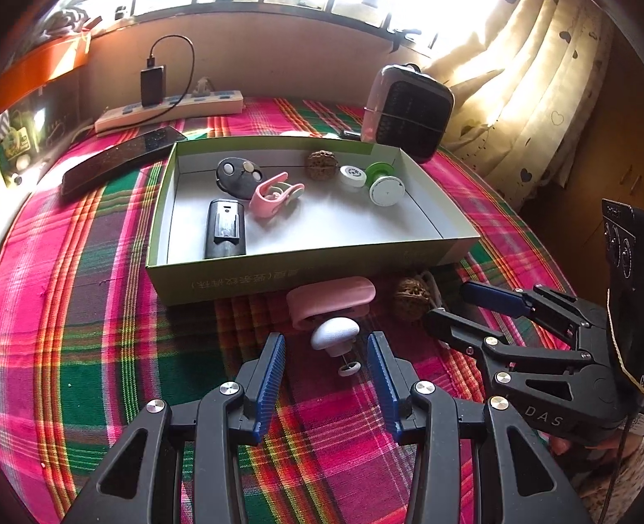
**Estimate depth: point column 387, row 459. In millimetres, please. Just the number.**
101

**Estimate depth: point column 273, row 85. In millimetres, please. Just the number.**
447

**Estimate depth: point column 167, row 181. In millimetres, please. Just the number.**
160

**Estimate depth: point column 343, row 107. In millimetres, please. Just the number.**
493

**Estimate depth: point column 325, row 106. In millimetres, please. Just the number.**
471

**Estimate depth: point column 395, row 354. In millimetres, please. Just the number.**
144

